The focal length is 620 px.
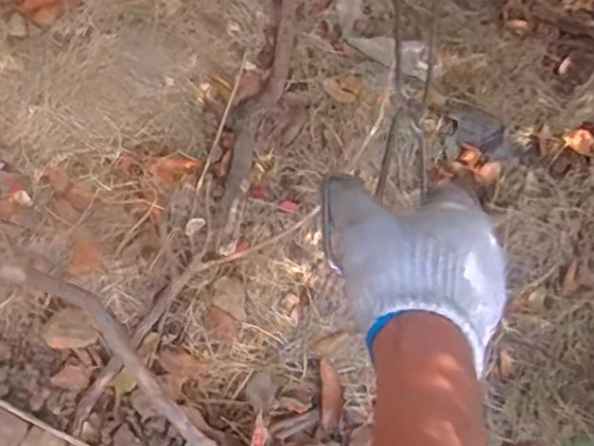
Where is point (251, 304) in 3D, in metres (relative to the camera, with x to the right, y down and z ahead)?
(-0.052, 0.090, 0.685)

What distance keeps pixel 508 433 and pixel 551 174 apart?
0.292 m

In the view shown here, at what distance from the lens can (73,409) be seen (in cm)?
64.7

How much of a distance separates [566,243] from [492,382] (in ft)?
0.578

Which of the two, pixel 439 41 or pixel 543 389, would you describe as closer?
pixel 543 389

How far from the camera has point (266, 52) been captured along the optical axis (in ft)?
2.443

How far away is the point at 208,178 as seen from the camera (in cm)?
70.3

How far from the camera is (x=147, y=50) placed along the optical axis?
707 mm

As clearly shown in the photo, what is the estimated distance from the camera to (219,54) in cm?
73.2

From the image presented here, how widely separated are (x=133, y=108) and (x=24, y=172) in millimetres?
149

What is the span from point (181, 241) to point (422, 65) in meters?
0.356

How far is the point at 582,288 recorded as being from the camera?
72.9 cm

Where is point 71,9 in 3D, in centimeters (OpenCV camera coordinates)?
(-26.9, -25.4, 71.4)

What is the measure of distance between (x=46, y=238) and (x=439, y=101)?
49.1 cm

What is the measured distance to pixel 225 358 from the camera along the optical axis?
67.5 cm

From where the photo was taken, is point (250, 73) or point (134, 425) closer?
point (134, 425)

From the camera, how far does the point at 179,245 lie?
2.291 feet

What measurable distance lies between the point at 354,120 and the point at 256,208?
0.153m

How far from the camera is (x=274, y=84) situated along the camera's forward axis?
743 millimetres

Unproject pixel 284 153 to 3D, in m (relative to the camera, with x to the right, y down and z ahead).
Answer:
(-0.017, -0.081, 0.732)

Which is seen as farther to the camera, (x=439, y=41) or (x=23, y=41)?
(x=439, y=41)
